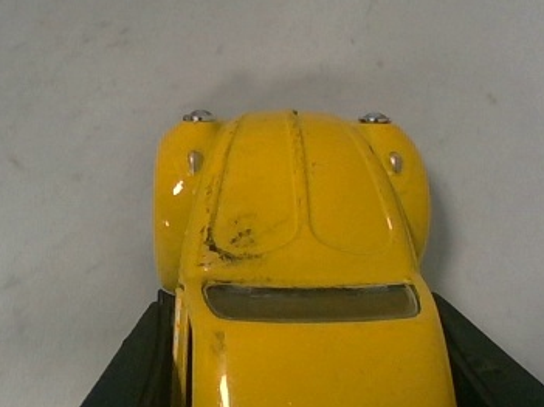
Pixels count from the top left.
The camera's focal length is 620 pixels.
Prompt: Compared to point (247, 321), how much farther from the lens is point (3, 257)? Report lengths in cm. Format: JSON
Response: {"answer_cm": 3.2}

Prompt: Need depth of the yellow beetle toy at pixel (302, 310) from the camera. Report lengths in cm. Format: JSON
Response: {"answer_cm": 8.4}

Prompt: How far does point (420, 59) lie from the point of view of this shot? Report lengths in cm. Format: JSON
Response: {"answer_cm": 13.8}

Prompt: What's the length of the vector from point (194, 291) to the yellow beetle toy at pixel (302, 310)? Report lengths in cm. Format: JSON
Response: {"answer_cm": 1.5}

Prompt: What depth does the camera see point (484, 270) at? Report lengths in cm. Format: JSON
Response: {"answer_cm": 12.8}

Prompt: Report the depth value at point (332, 118). Report lengths in cm. Format: JSON
Response: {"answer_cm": 10.7}

Prompt: Tell me the distance from the viewpoint to point (194, 291). Report lengths in cm. Format: JSON
Response: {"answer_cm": 8.5}

